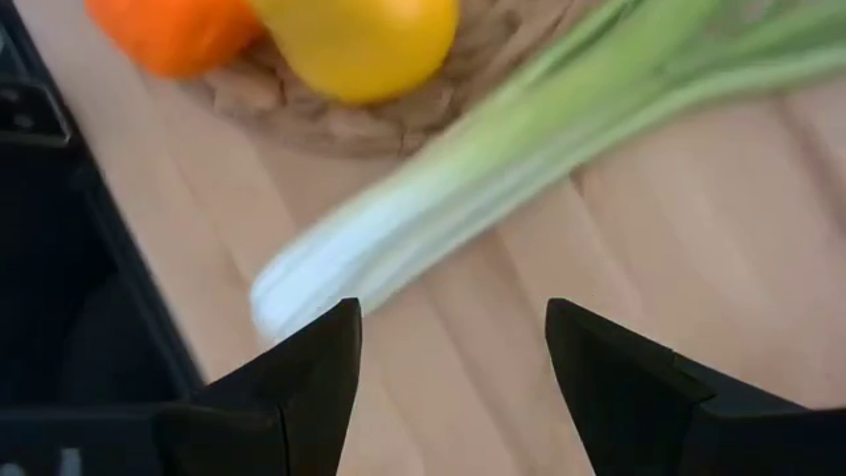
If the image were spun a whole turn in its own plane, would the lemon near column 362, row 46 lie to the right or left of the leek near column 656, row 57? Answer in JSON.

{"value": "left"}

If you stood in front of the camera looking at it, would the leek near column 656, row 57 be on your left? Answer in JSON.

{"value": "yes"}

